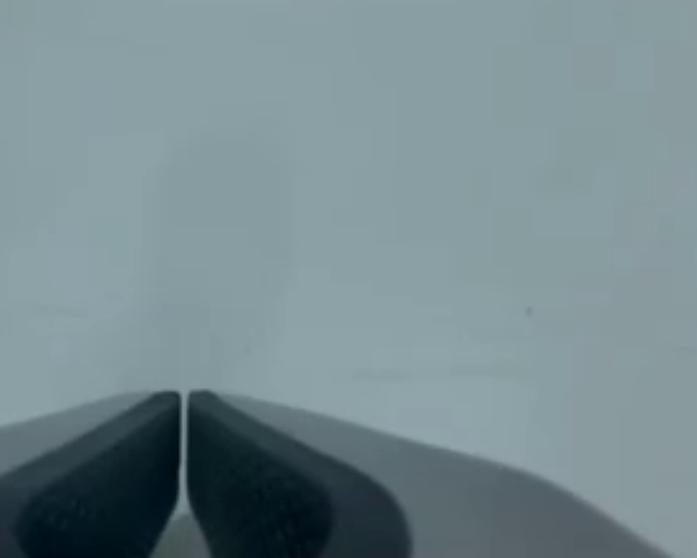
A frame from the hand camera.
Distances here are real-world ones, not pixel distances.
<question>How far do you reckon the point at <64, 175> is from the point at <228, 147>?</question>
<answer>31.2 centimeters.</answer>
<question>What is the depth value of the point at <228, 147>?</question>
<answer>52.8 centimeters.</answer>
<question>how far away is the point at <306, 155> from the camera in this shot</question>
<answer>53.3 centimeters.</answer>
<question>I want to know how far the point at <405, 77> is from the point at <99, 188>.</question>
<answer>51.5 centimeters.</answer>
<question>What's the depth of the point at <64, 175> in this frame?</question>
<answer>51.5 centimeters.</answer>
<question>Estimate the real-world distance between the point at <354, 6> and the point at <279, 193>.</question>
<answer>32.5 centimeters.</answer>
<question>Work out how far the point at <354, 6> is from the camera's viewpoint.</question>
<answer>53.2 centimeters.</answer>
